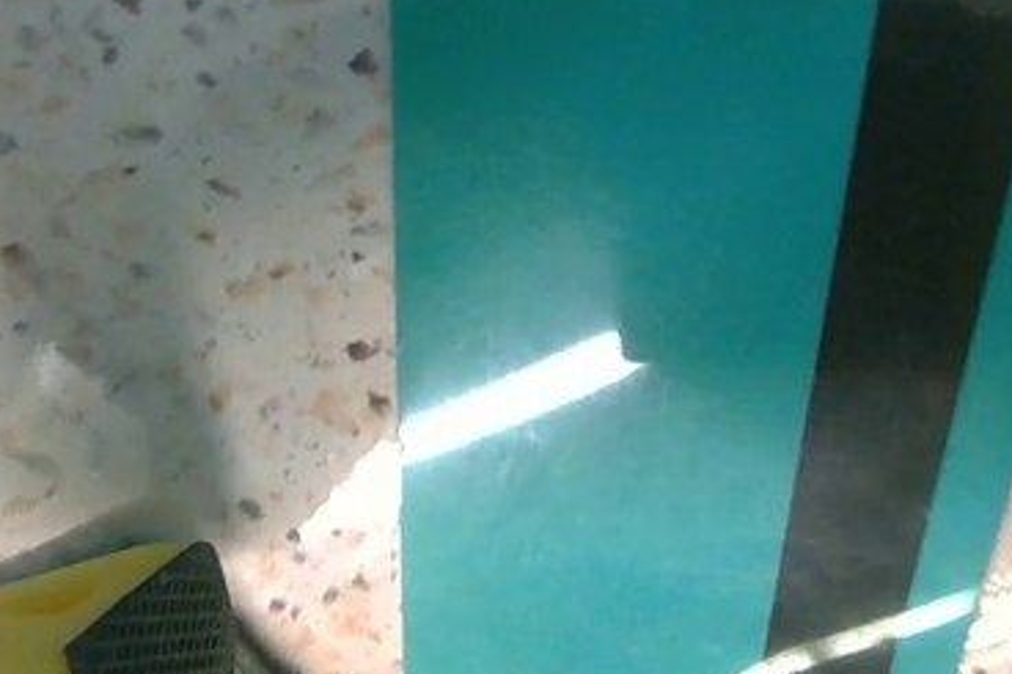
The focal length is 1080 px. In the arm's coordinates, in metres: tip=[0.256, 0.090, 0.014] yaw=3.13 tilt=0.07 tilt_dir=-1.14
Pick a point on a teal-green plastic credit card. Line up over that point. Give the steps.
Teal-green plastic credit card: pixel (721, 356)
Going straight down, the gripper lands at: (659, 548)
Gap right in the picture ≈ 0.006 m
Gap up in the picture ≈ 0.021 m
Picture right, in the arm's axes = (cos(yaw), sin(yaw)) = (cos(3.13), sin(3.13)) = (-1.000, 0.012)
Picture up, in the arm's axes = (-sin(yaw), cos(yaw)) = (-0.012, -1.000)
Move = gap right × picture right + gap up × picture up = 0.006 × (-1.000, 0.012) + 0.021 × (-0.012, -1.000) = (-0.006, -0.021) m
Target = tip + move = (0.256, 0.090) + (-0.006, -0.021) = (0.250, 0.069) m
Length of the move = √((-0.006)² + (-0.021)²) = 0.022 m
Lined up before moving (within 0.02 m)? 0.022 ≥ 0.02, so no
